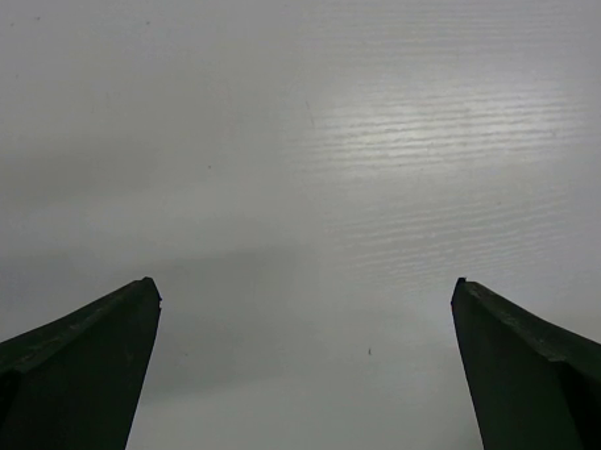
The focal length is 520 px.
The image puts the spot at (316, 424) at a depth of 11 in.
Looking through the camera, the spot at (88, 25) is about 10 in away.
Looking through the camera, the spot at (228, 109) is about 10 in away.
The estimated distance from the spot at (228, 109) to the spot at (316, 424) is 7 in.
